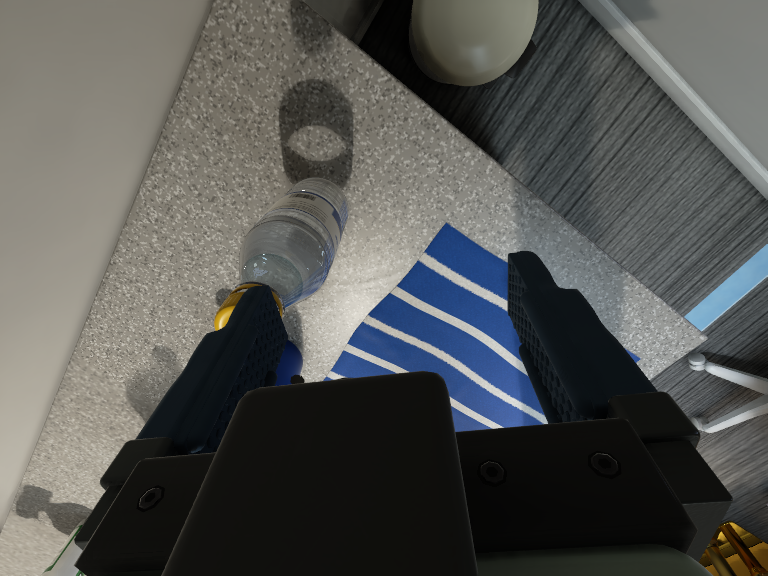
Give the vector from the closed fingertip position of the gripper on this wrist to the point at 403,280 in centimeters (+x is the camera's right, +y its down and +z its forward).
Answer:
(1.9, -1.3, 27.0)

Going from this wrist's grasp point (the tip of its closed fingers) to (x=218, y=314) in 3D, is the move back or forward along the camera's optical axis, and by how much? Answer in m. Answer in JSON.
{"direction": "forward", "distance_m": 0.037}

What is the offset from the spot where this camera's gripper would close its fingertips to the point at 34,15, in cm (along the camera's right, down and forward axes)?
(-17.2, -13.6, 2.7)

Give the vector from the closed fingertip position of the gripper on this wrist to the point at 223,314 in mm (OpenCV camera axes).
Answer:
(-85, 9, 37)

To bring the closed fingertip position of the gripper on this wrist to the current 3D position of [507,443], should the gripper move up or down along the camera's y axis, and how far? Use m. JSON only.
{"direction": "down", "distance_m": 0.023}

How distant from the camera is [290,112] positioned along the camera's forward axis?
350 mm

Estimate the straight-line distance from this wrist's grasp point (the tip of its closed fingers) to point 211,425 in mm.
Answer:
82

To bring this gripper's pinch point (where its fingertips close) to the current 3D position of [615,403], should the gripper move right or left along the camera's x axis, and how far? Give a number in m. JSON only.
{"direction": "right", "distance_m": 0.046}

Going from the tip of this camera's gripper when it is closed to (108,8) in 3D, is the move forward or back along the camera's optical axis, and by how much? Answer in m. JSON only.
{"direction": "forward", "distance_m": 0.065}

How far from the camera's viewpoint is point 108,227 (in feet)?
1.27

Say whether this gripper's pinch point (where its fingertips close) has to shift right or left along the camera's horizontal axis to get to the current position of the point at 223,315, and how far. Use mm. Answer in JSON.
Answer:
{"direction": "left", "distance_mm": 85}

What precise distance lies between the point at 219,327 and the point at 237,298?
0.02 meters

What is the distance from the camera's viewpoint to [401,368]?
48.8 centimetres

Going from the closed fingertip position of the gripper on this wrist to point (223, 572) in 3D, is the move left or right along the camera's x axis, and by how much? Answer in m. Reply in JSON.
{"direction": "left", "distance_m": 0.018}

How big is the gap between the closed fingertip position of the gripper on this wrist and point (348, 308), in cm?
29.5

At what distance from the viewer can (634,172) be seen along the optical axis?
1.24 metres

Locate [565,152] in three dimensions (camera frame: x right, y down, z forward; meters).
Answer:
(0.578, -0.432, 1.216)

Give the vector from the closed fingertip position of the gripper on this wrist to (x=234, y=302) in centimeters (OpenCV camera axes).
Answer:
(-7.9, 0.3, 3.6)
